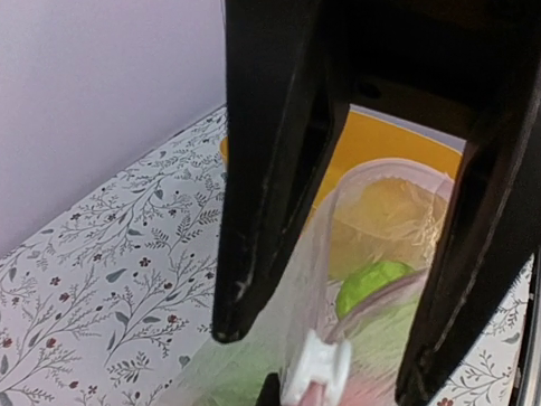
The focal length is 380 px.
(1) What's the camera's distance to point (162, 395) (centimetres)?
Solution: 35.2 cm.
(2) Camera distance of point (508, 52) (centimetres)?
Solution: 6.4 cm.
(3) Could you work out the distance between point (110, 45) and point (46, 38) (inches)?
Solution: 5.1 in.
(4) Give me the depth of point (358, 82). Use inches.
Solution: 3.9 in.
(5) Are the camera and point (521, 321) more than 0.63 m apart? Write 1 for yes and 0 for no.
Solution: 0
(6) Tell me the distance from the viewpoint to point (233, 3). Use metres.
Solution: 0.061 m.
